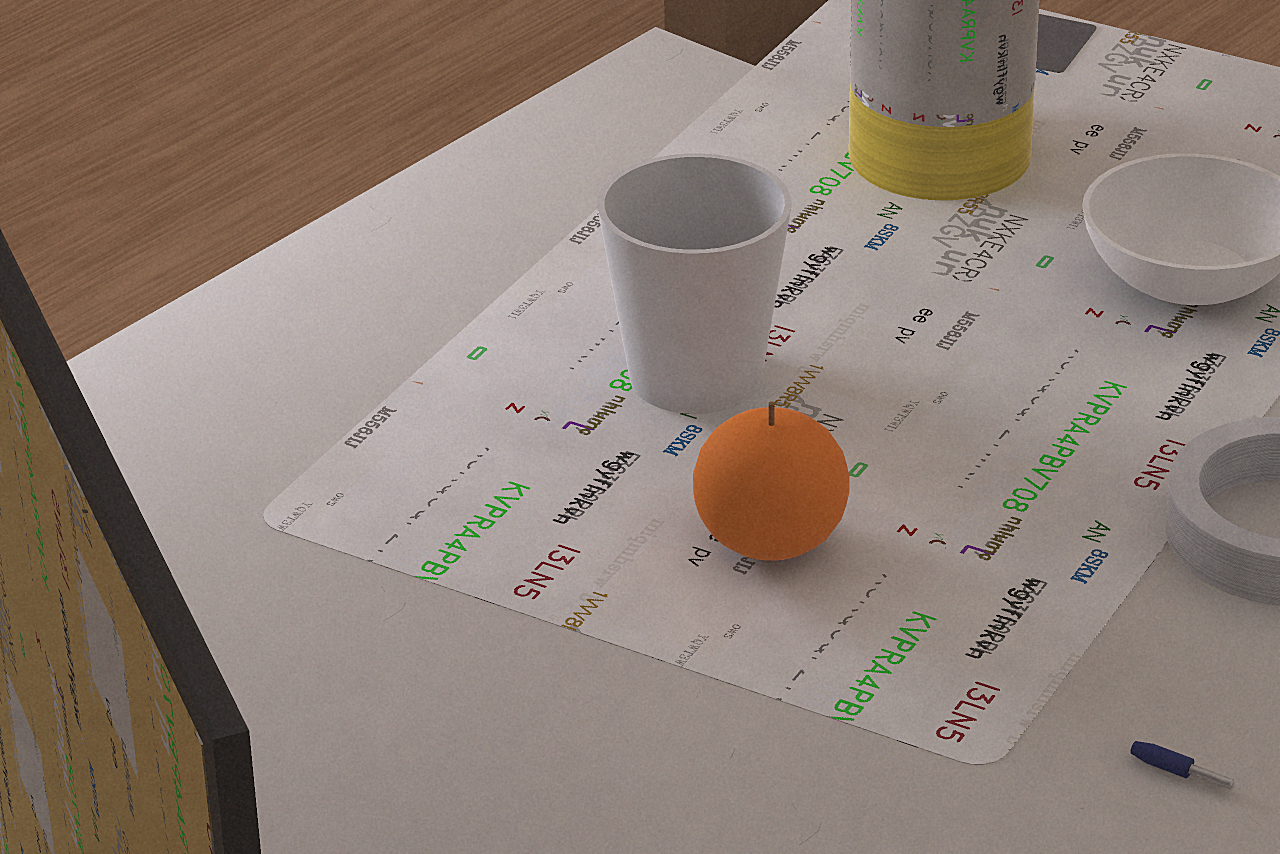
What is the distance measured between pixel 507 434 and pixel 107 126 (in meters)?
1.514

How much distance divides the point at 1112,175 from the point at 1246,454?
201mm

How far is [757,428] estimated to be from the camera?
1.480 m

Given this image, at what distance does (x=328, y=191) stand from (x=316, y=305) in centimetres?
127.4

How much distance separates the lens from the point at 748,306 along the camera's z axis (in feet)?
5.126

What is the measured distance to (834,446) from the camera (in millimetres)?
1486

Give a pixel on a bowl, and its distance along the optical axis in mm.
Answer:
[1187,226], 1700 mm

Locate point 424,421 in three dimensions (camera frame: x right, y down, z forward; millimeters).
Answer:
(-93, -2, 1592)

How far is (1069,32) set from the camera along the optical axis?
6.145 feet

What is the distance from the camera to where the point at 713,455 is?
148.1 centimetres

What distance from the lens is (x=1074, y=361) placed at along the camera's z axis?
5.325ft

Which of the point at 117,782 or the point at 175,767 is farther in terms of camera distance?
the point at 117,782

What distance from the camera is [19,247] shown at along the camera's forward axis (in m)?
2.871

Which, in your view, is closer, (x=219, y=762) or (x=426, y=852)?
(x=219, y=762)

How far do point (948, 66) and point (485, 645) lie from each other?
1.321 ft

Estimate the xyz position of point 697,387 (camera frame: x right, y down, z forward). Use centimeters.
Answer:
(2.5, -1.7, 158.3)

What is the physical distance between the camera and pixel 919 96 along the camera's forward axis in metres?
1.710

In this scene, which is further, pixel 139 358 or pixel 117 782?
pixel 139 358

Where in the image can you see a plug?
(1176, 763)
